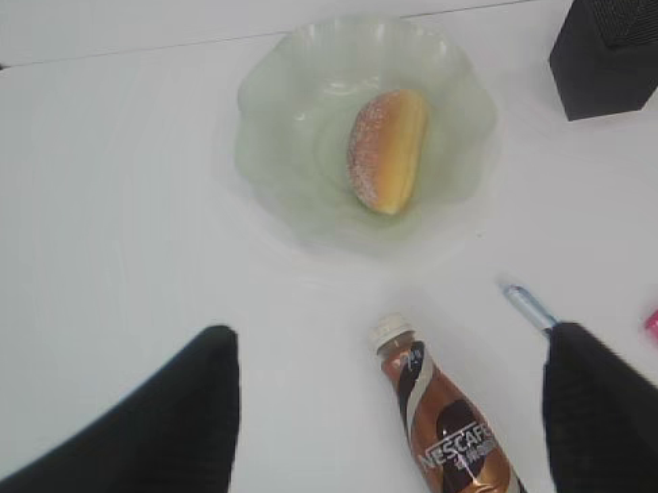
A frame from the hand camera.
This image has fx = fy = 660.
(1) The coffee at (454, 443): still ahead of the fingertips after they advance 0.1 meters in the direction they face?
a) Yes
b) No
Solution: a
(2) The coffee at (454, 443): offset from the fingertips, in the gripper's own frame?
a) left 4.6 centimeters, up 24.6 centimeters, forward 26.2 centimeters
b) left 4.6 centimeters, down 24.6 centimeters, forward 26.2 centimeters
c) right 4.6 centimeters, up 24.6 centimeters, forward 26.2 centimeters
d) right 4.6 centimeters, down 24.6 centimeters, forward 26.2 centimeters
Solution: d
